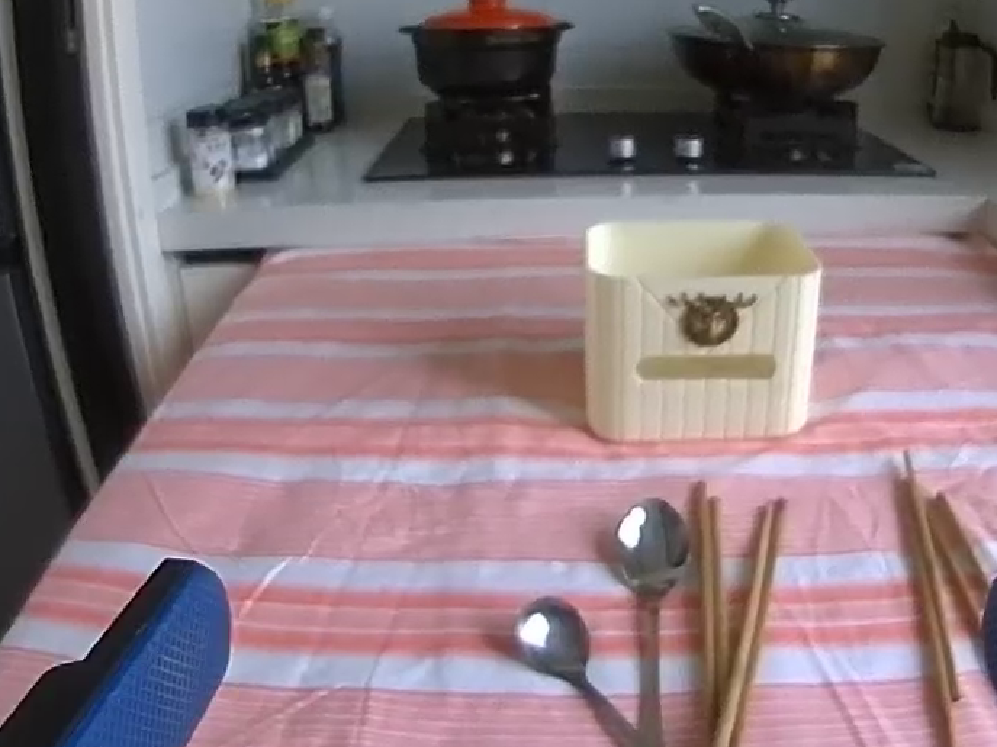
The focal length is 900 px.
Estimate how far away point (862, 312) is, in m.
0.852
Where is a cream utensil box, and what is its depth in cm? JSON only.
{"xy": [703, 318], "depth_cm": 60.2}
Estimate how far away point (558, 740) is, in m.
0.383
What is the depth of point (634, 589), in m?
0.488
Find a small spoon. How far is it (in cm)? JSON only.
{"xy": [550, 633], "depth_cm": 42.7}
